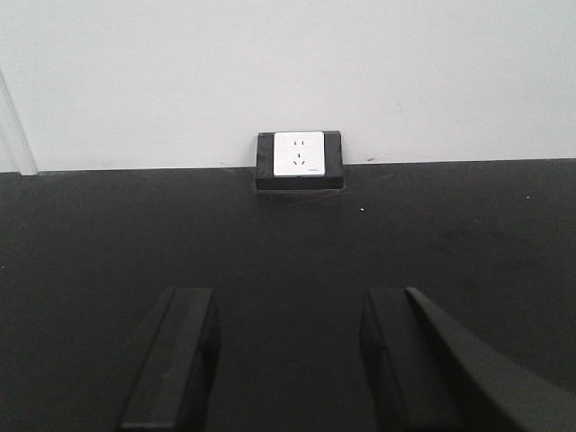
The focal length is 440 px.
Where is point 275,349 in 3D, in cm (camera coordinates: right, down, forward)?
(-1.2, 15.7, 47.1)

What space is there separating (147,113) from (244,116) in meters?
0.17

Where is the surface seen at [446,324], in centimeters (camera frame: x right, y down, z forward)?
(3.4, 2.6, 9.5)

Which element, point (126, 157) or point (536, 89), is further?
point (126, 157)

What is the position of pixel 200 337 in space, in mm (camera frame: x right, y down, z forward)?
(-19, 29, 97)

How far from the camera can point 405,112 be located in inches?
30.34

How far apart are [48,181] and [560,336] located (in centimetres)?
81.7

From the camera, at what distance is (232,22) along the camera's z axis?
701 mm

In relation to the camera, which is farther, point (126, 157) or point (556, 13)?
point (126, 157)

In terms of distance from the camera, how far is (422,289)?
1.764 feet

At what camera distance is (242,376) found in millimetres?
445

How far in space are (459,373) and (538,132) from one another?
2.712 feet

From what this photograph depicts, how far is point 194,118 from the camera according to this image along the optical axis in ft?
2.58

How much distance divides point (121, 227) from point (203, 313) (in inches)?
24.51

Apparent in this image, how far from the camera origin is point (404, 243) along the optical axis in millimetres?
618

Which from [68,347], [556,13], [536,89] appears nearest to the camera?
[68,347]

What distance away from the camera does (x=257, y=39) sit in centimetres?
71.3

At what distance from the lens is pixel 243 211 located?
70.1 cm

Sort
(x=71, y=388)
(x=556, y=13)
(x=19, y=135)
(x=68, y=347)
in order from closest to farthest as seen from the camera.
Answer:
1. (x=71, y=388)
2. (x=68, y=347)
3. (x=556, y=13)
4. (x=19, y=135)

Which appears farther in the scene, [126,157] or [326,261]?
[126,157]

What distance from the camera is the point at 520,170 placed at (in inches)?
30.49

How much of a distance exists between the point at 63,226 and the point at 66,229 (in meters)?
0.01

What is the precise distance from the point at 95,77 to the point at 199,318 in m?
0.76
